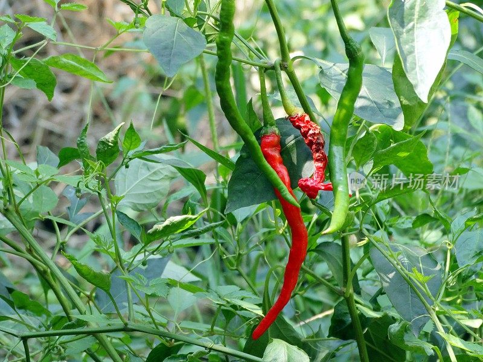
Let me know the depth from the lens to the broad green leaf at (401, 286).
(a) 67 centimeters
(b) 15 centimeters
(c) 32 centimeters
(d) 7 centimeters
a
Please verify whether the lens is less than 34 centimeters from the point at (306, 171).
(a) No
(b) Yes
a
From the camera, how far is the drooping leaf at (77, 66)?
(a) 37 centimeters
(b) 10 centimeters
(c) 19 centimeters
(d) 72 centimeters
d
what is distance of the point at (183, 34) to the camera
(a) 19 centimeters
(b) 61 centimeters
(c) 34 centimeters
b
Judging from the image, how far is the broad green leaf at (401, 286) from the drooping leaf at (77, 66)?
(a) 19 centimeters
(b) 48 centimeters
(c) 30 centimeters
c
